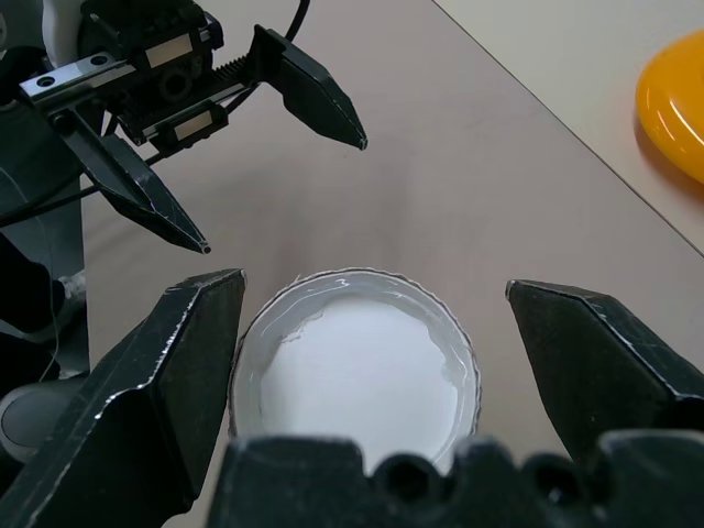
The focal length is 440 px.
In this image, which is closer: the point at (91, 41) or the point at (307, 388)?
=> The point at (307, 388), I think.
So how far away from us is the point at (376, 315) in this picture in centimetres?
=> I'd say 10.8 cm.
depth from camera for the point at (395, 406)
Answer in centimetres.
=> Roughly 10.6 cm from the viewpoint.
Compute the depth of the point at (438, 331) in camera coordinates. Answer in centimetres.
=> It's about 11.3 cm away.
What's the distance from my viewpoint to the point at (420, 361) in centimetres?
=> 11.0 cm or so.
I'd like the distance from the camera to the point at (387, 320). Answer in centimetres.
=> About 10.9 cm.
